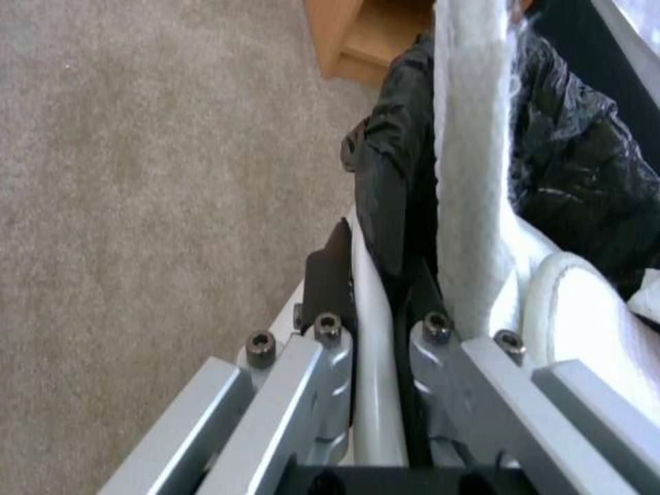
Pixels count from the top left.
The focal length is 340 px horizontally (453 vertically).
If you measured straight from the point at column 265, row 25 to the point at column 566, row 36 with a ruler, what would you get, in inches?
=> 24.1 in
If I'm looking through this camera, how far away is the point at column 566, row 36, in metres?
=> 0.667 m
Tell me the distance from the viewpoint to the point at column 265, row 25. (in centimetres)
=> 68.2 cm
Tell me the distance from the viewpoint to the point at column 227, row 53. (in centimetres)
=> 60.6 cm
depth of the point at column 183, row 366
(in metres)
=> 0.395 m
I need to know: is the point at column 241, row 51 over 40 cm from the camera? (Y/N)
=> Y
